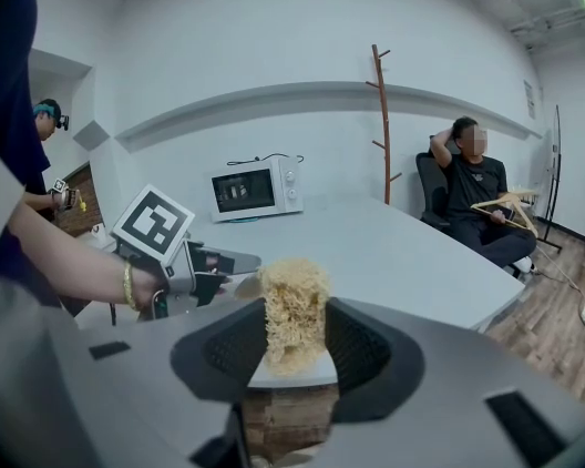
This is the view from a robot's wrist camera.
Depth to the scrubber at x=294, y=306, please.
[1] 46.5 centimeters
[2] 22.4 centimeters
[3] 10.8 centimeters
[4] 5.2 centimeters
3
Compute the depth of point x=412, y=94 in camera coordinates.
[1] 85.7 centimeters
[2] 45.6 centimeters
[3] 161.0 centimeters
1
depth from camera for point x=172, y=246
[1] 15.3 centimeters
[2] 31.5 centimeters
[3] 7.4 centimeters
1
